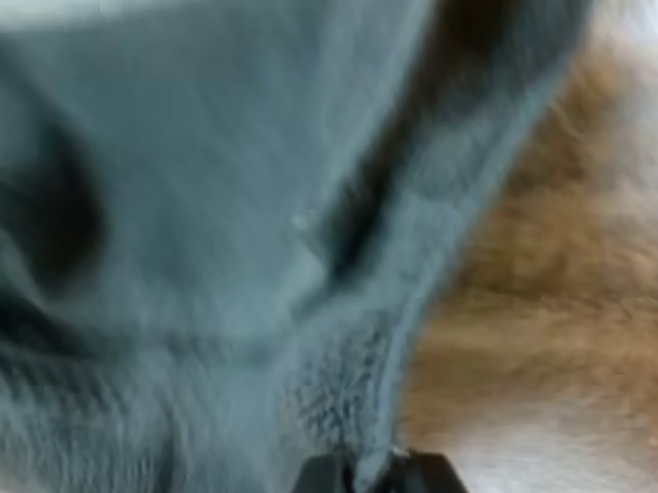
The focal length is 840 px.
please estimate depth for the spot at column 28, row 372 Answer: 8.3 inches
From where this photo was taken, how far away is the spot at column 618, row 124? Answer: 8.5 inches
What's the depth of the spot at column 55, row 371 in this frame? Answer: 8.3 inches
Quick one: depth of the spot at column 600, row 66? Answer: 7.6 inches
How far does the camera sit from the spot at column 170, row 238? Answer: 7.8 inches
